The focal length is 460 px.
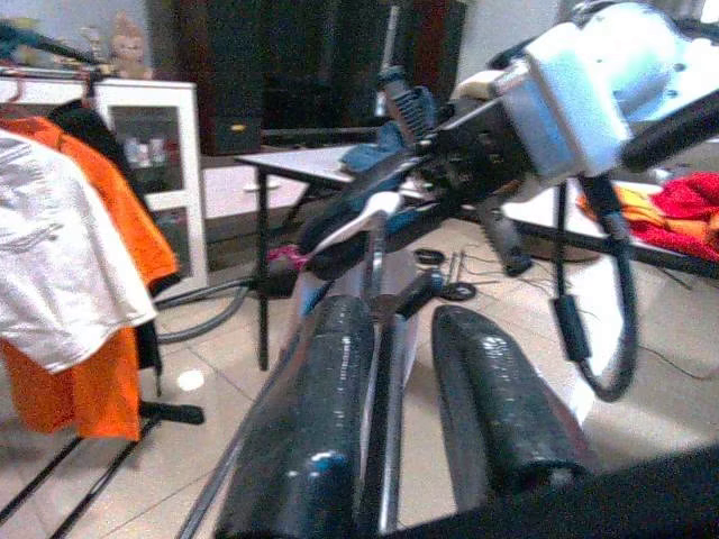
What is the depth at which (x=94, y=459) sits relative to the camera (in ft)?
3.449

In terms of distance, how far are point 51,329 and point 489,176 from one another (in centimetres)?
83.5

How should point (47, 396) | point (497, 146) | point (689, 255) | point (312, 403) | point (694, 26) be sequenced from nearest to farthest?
point (312, 403)
point (497, 146)
point (694, 26)
point (689, 255)
point (47, 396)

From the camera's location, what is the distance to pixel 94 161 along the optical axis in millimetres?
798

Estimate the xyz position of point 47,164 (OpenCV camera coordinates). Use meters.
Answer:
(-0.514, -0.169, 0.725)

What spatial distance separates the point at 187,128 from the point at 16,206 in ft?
2.855

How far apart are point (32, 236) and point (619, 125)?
86.1cm

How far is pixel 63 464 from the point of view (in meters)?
1.036

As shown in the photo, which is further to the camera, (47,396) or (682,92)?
(47,396)

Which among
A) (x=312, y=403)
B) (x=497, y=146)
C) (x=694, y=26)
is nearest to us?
(x=312, y=403)

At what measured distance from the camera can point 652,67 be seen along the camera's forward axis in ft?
0.665

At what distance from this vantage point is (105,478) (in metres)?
1.001

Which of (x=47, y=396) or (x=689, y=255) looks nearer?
(x=689, y=255)

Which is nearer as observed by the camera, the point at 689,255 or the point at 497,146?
the point at 497,146

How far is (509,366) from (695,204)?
85.5cm

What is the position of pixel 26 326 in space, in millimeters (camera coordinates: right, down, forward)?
(-570, 97, 754)

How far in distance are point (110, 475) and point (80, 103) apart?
806mm

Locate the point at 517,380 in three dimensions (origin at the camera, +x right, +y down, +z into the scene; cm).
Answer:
(2.3, 1.7, 6.9)

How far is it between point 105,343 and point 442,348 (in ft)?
3.218

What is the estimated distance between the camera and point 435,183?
20.6 cm

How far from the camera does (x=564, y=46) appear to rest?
0.138 meters

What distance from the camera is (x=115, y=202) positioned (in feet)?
2.665

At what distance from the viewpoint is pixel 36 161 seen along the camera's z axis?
717 mm
